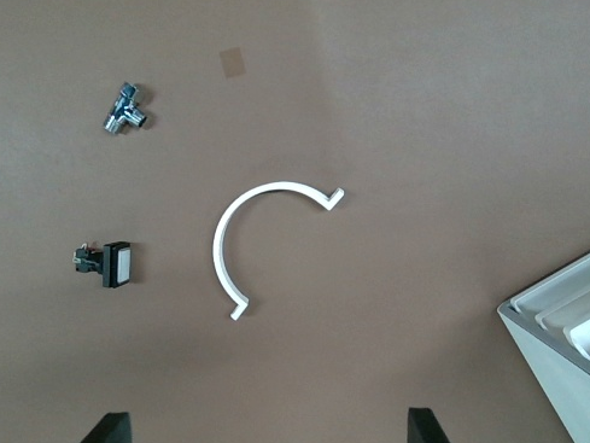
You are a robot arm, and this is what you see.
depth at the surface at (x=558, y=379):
48 centimetres
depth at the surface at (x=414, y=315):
57 centimetres
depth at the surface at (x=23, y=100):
54 centimetres
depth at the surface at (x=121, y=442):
14 centimetres
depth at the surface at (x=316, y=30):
53 centimetres
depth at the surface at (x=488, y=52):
54 centimetres
